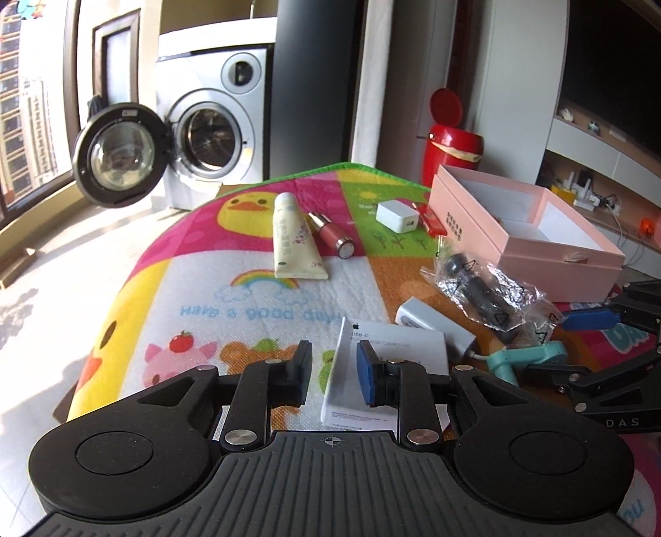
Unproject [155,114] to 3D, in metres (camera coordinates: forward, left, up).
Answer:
(1.129, 0.814, 0.731)

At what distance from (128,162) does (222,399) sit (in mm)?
1636

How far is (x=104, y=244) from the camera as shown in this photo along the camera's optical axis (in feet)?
4.03

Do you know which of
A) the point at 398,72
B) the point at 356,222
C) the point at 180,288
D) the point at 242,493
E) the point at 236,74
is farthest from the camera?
the point at 398,72

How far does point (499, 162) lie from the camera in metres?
1.45

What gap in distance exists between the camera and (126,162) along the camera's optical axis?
1.24 meters

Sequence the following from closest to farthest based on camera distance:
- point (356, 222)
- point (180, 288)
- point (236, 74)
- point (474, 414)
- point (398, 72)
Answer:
point (474, 414), point (180, 288), point (356, 222), point (236, 74), point (398, 72)

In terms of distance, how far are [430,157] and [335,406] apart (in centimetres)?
125.6

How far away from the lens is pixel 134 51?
105.0 centimetres

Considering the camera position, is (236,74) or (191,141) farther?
(191,141)

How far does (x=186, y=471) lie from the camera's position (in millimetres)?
46

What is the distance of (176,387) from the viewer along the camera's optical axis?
0.08 meters

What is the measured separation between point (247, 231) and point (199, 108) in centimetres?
120.0

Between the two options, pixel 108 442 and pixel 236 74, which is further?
pixel 236 74

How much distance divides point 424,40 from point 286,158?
0.84 m

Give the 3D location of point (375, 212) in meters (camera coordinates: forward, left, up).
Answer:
(0.389, -0.056, 0.077)

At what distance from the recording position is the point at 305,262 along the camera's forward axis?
0.27m

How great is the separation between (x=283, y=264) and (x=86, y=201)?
200.8cm

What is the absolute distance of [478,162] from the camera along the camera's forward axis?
1.13 meters

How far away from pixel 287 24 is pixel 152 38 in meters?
0.75

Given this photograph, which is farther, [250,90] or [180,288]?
[250,90]

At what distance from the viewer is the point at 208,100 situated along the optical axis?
113.0 cm

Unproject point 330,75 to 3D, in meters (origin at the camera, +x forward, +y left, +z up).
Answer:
(1.016, 0.004, 0.756)
